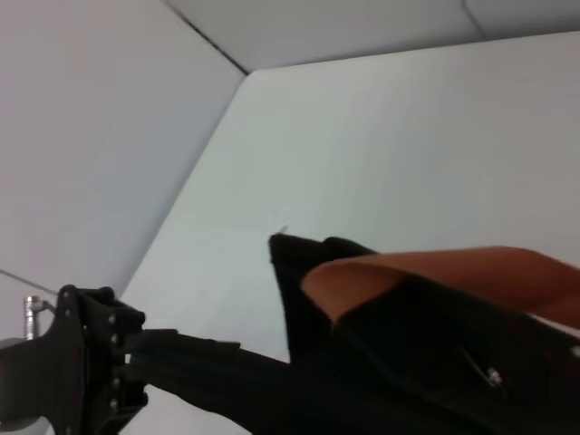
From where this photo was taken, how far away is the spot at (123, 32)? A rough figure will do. 74 centimetres.
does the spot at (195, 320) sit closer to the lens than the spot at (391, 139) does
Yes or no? No.
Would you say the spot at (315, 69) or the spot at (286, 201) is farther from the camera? The spot at (315, 69).
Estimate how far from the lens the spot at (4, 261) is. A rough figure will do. 68 centimetres.
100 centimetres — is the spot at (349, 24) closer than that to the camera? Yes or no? Yes.
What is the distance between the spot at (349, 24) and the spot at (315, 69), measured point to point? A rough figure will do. 11 centimetres.
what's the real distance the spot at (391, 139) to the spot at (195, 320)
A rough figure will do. 29 centimetres.
